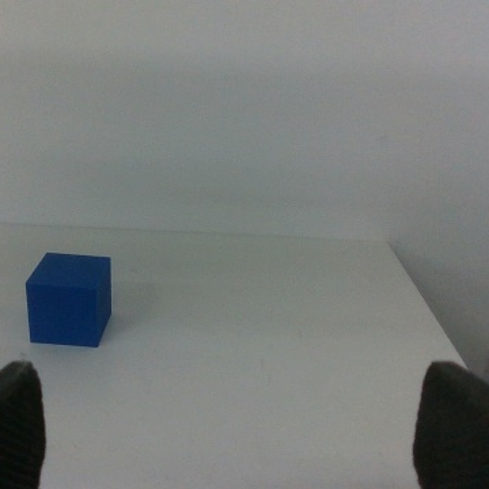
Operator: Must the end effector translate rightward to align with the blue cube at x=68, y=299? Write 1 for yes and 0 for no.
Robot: 0
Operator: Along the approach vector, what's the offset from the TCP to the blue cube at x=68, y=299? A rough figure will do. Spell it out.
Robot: two hundred ninety-four millimetres
